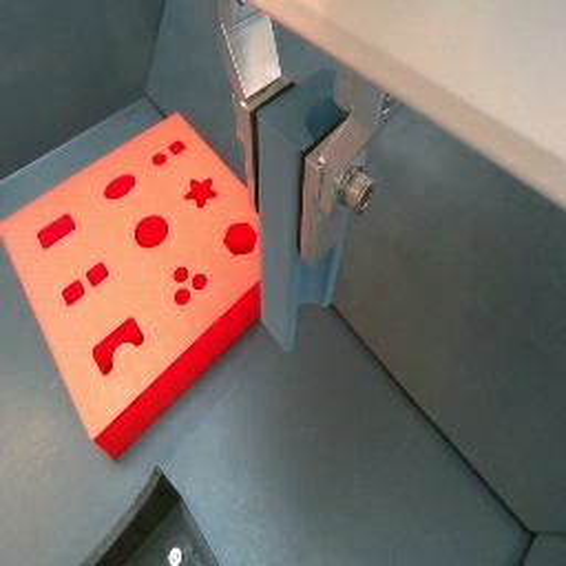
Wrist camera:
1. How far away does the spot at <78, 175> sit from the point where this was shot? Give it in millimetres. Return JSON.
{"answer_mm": 400}
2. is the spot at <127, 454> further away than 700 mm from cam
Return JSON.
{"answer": false}
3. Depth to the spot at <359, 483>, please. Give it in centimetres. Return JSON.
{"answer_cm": 30.8}
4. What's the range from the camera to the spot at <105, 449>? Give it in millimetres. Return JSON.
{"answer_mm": 291}
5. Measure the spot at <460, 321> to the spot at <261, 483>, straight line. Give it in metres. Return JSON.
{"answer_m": 0.210}
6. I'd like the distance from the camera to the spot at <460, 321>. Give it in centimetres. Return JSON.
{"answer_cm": 31.0}
